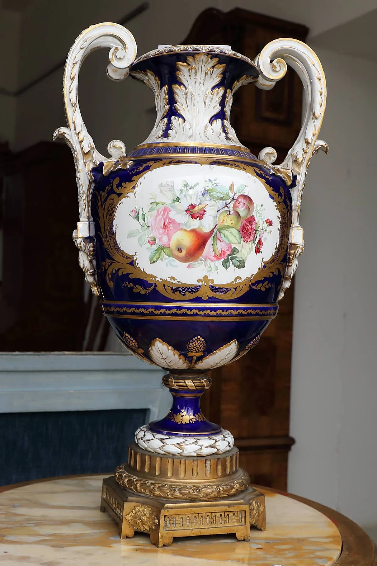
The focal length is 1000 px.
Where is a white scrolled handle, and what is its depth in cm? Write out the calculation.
Position in the image: (80, 131)
Endpoints: (94, 292), (100, 25)
Span in the image = √((100 - 94)² + (292 - 25)²) = 267 px
True span ≈ 33.5 cm
Depth = focal length · true span / span in the image = 1000 · 33.5 / 267 = 125.5 cm
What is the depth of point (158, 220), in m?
1.182
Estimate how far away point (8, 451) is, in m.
1.729
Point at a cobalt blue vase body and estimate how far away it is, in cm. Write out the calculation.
Position in the image: (190, 210)
Endpoints: (183, 434), (197, 47)
Span in the image = √((197 - 183)² + (434 - 47)²) = 387 px
True span ≈ 47.5 cm
Depth = focal length · true span / span in the image = 1000 · 47.5 / 387 = 122.7 cm
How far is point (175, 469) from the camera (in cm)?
122.9
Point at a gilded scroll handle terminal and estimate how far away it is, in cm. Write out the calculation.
Position in the image: (306, 135)
Endpoints: (284, 294), (295, 40)
Span in the image = √((295 - 284)² + (294 - 40)²) = 254 px
True span ≈ 32.6 cm
Depth = focal length · true span / span in the image = 1000 · 32.6 / 254 = 128.3 cm
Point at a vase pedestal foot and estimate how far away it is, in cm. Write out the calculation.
Position in the image: (182, 495)
Endpoints: (103, 491), (263, 501)
Span in the image = √((263 - 103)² + (501 - 491)²) = 160 px
True span ≈ 19.5 cm
Depth = focal length · true span / span in the image = 1000 · 19.5 / 160 = 121.9 cm
